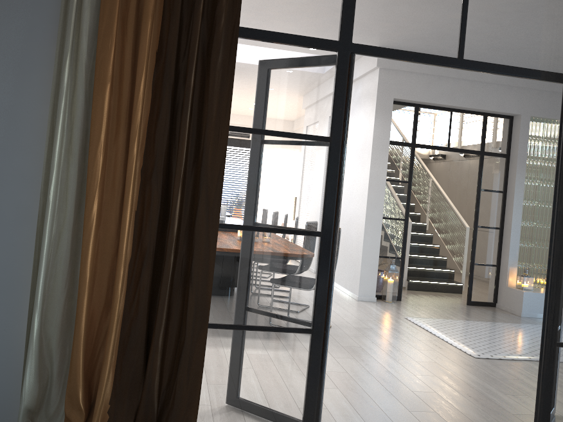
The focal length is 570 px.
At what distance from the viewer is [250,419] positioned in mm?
3062

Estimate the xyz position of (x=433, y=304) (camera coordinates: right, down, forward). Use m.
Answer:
(2.05, 1.26, 7.81)

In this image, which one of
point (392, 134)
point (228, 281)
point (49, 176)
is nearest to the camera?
point (49, 176)

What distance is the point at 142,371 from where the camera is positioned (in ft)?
8.54

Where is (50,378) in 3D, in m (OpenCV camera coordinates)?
(-1.05, 0.76, 2.61)

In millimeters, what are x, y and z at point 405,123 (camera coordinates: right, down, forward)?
(1698, -1204, 7757)

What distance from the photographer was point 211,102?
8.45 ft

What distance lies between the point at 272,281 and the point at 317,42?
1299 millimetres

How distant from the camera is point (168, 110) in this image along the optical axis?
8.49ft

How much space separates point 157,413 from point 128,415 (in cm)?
13

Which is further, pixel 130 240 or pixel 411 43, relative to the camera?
pixel 411 43

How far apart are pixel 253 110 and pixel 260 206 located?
1.68 ft

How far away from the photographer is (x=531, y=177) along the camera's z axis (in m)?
8.04

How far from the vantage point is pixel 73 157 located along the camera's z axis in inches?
100

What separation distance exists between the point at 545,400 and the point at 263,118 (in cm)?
229

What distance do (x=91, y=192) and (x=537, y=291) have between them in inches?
270

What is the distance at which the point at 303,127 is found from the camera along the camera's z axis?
3.04 metres

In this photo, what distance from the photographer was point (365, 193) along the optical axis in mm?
7591

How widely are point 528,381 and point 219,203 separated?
3333 millimetres

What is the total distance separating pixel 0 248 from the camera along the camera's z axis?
258cm

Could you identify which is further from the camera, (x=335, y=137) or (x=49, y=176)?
(x=335, y=137)

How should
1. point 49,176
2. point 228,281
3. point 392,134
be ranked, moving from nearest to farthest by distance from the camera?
point 49,176
point 228,281
point 392,134

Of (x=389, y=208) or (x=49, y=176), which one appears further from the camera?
(x=389, y=208)
